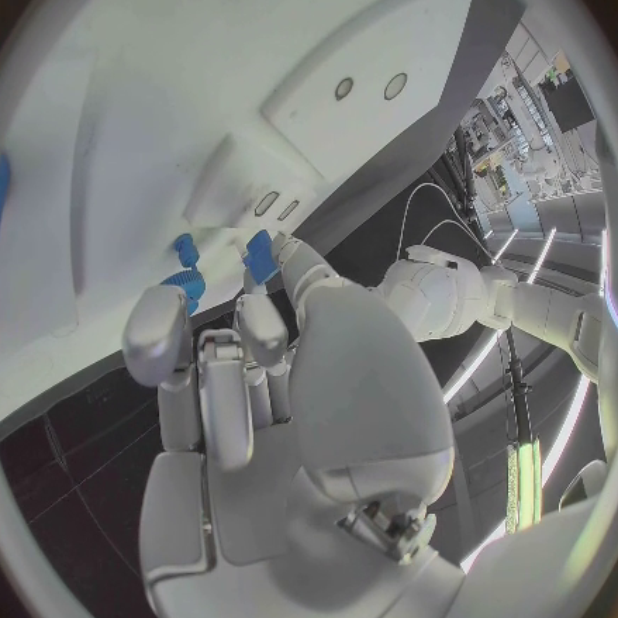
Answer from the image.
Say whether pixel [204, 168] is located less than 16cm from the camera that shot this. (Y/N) Y
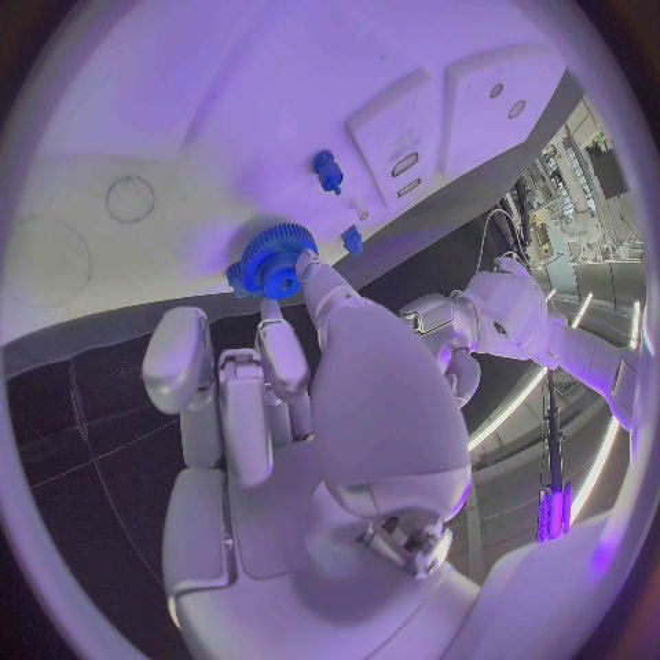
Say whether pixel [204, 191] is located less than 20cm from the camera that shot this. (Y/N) Y
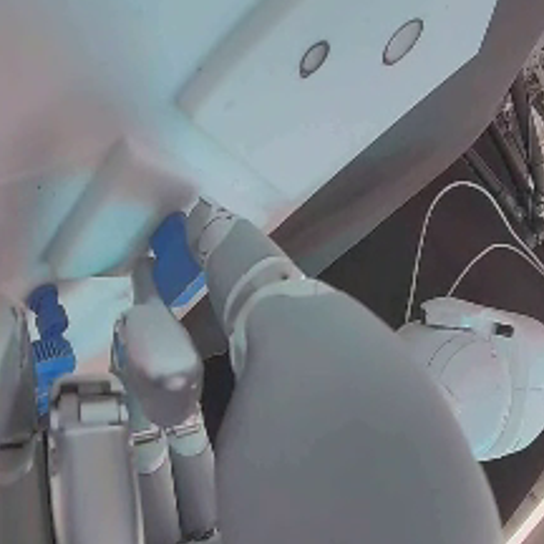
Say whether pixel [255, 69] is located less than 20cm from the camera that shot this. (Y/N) Y
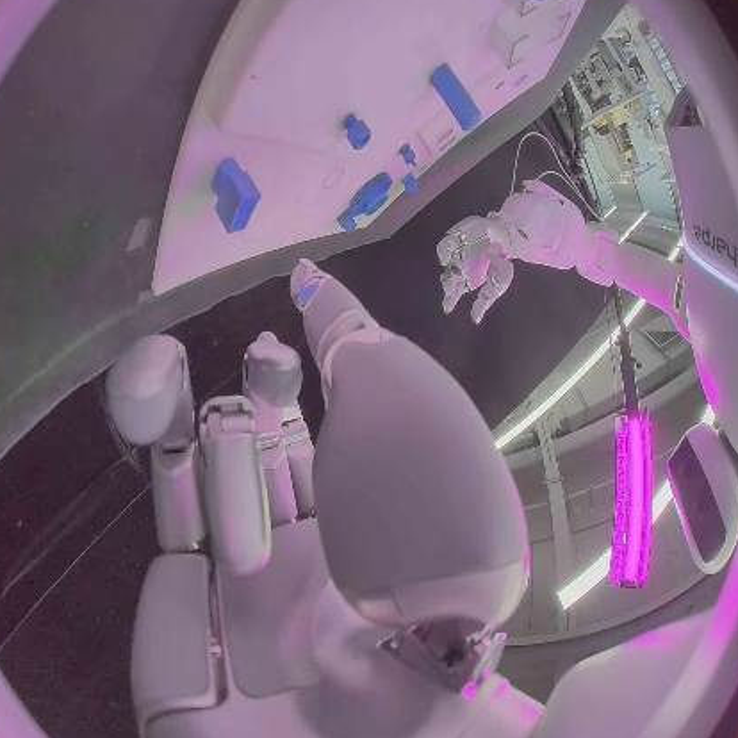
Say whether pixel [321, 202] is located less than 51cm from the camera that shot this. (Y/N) Y
